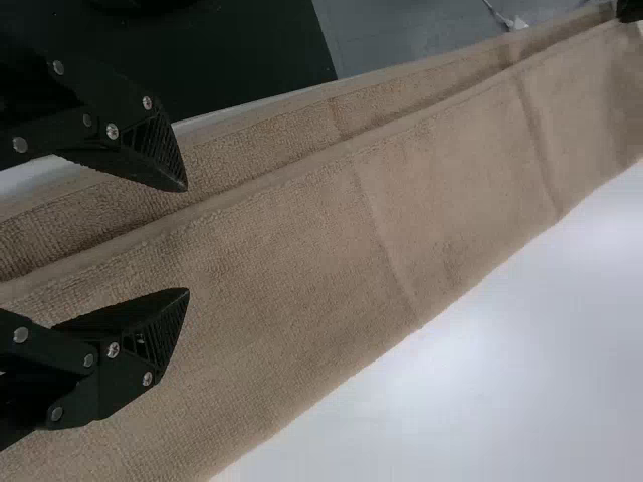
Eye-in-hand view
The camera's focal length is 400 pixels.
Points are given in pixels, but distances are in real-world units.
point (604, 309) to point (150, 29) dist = 74 cm.
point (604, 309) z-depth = 44 cm.
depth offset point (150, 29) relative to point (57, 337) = 51 cm.
